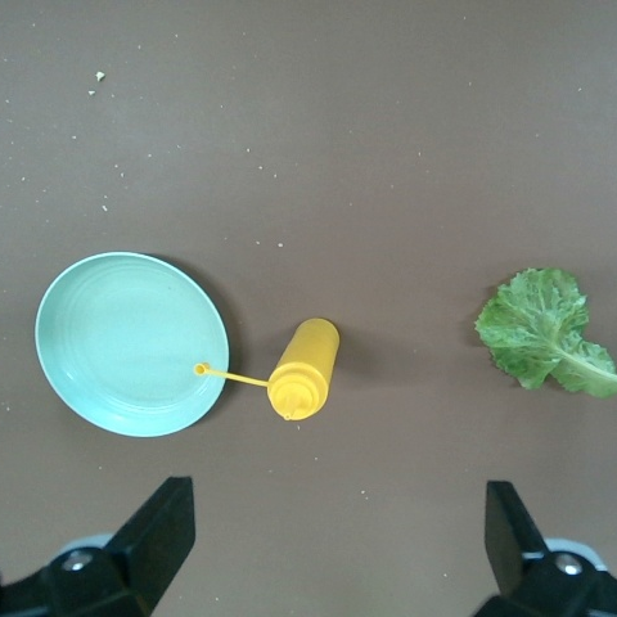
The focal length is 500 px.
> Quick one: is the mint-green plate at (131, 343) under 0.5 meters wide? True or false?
true
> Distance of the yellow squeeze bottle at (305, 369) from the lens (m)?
0.385 meters
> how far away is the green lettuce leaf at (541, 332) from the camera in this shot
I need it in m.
0.500 meters
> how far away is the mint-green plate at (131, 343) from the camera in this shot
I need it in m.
0.527 meters
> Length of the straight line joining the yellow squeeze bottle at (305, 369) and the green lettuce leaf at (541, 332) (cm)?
25.0 centimeters
